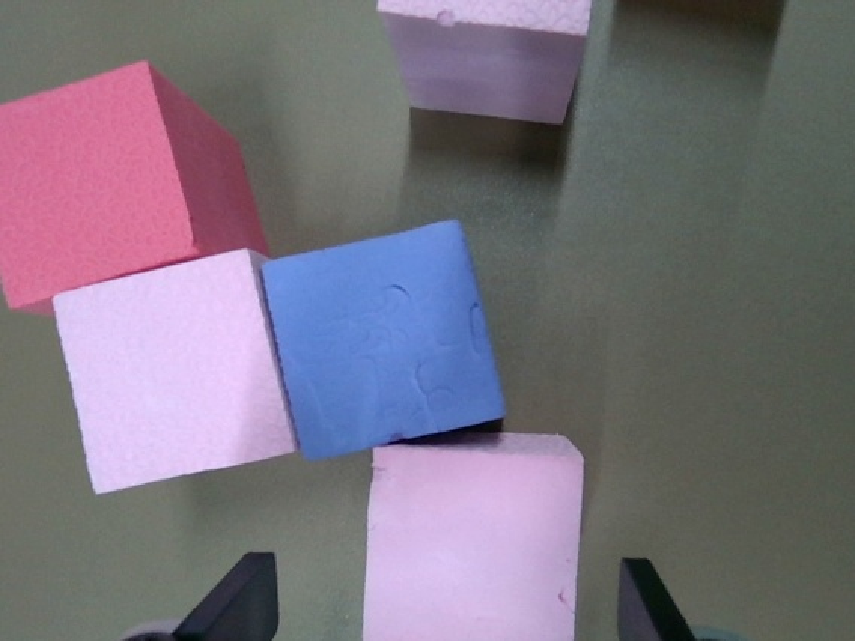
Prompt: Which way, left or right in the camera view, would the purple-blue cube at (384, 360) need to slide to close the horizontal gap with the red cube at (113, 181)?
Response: left

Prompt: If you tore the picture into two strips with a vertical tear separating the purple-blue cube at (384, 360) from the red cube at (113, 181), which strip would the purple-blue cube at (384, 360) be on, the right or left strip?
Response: right

